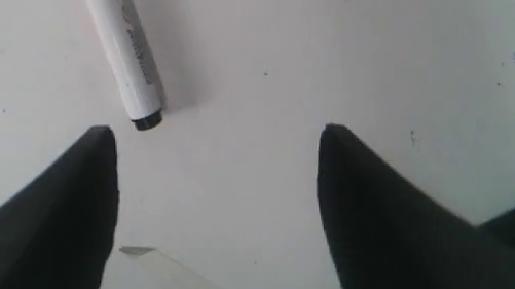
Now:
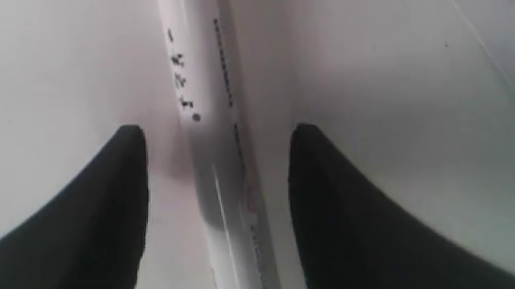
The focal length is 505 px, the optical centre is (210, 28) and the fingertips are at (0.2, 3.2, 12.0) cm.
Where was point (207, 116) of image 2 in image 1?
out of view
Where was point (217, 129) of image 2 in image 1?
out of view
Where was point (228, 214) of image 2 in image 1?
[111, 21]
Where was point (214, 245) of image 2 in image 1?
[106, 42]
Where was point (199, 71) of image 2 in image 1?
out of view
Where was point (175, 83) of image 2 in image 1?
out of view
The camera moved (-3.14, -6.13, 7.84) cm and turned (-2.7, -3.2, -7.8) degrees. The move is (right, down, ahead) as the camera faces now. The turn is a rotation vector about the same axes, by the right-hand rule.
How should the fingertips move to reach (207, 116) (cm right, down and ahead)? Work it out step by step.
Same point in image 1: out of view, so can't triangulate
Estimated depth: about 11.5 cm
Right of the camera = (x - centre x) * depth / focal length = (207 - 210) * 11.5 / 505 = -0.1 cm
Down from the camera = (y - centre y) * depth / focal length = (116 - 28) * 11.5 / 505 = 2.0 cm
Offset = (right, down, depth) - fingertips = (-0.1, 2.0, 11.5) - (0.2, 3.2, 12.0) = (-0.3, -1.2, -0.5) cm
Between the fingers? maybe
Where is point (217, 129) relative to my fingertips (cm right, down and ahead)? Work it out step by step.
Same point in image 1: out of view, so can't triangulate
Estimated depth: about 11.6 cm
Right of the camera = (x - centre x) * depth / focal length = (217 - 210) * 11.6 / 505 = 0.2 cm
Down from the camera = (y - centre y) * depth / focal length = (129 - 28) * 11.6 / 505 = 2.3 cm
Offset = (right, down, depth) - fingertips = (0.2, 2.3, 11.6) - (0.2, 3.2, 12.0) = (0.0, -0.9, -0.4) cm
Between the fingers? yes
